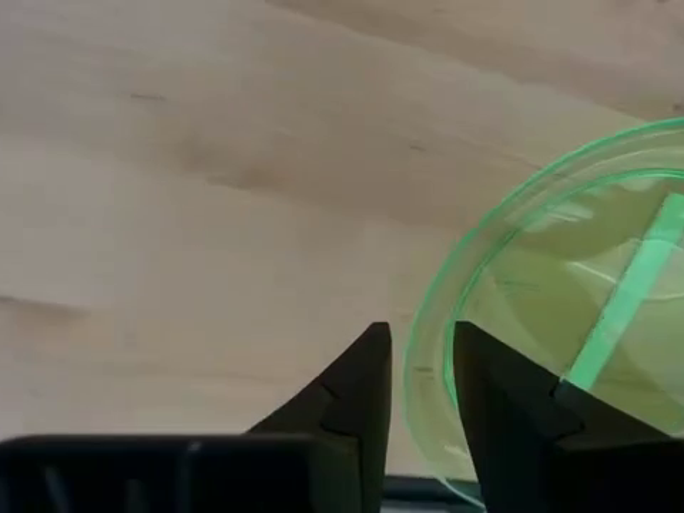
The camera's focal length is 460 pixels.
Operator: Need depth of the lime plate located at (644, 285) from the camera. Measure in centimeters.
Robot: About 14.1 cm.
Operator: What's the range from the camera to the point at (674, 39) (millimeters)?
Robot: About 112 mm.
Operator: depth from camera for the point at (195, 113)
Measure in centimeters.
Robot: About 11.5 cm.
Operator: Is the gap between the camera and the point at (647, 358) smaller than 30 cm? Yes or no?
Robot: Yes.
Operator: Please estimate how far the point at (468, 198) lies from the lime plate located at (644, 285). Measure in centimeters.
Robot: About 7.0 cm.
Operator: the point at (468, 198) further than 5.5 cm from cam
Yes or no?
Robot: Yes.
